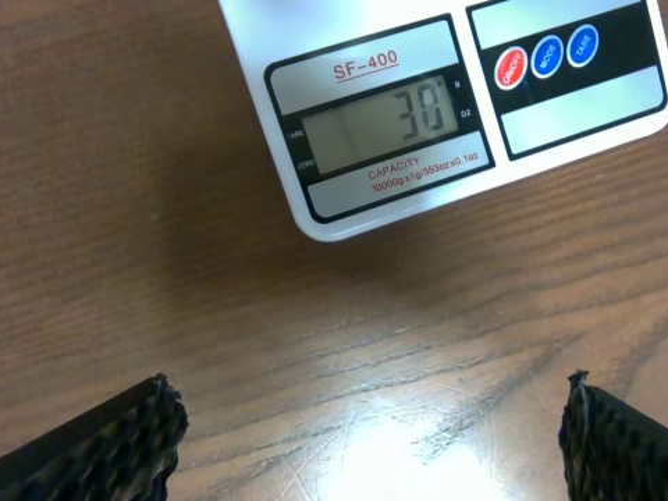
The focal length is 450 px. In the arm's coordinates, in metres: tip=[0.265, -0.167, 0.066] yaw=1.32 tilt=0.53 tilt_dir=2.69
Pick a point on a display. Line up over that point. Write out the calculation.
Display: pixel (402, 117)
Spot straight below the gripper: (351, 354)
Gap right in the picture ≈ 0.016 m
Gap up in the picture ≈ 0.084 m
Picture right, in the arm's axes = (cos(yaw), sin(yaw)) = (cos(1.32), sin(1.32)) = (0.248, 0.969)
Picture up, in the arm's axes = (-sin(yaw), cos(yaw)) = (-0.969, 0.248)
Move = gap right × picture right + gap up × picture up = 0.016 × (0.248, 0.969) + 0.084 × (-0.969, 0.248) = (-0.077, 0.036) m
Goal = tip + move = (0.265, -0.167) + (-0.077, 0.036) = (0.188, -0.131) m
Length of the move = √((-0.077)² + 0.036²) = 0.085 m
Lined up to begin with (within 0.02 m)? 0.085 ≥ 0.02, so no
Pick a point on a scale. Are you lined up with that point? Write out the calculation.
Scale: pixel (426, 99)
Spot straight below the gripper: (351, 354)
Gap right in the picture ≈ 0.024 m
Gap up in the picture ≈ 0.091 m
Picture right, in the arm's axes = (cos(yaw), sin(yaw)) = (cos(1.32), sin(1.32)) = (0.248, 0.969)
Picture up, in the arm's axes = (-sin(yaw), cos(yaw)) = (-0.969, 0.248)
Move = gap right × picture right + gap up × picture up = 0.024 × (0.248, 0.969) + 0.091 × (-0.969, 0.248) = (-0.082, 0.046) m
Goal = tip + move = (0.265, -0.167) + (-0.082, 0.046) = (0.183, -0.121) m
Length of the move = √((-0.082)² + 0.046²) = 0.094 m
Lined up (within 0.02 m)? 0.094 ≥ 0.02, so no
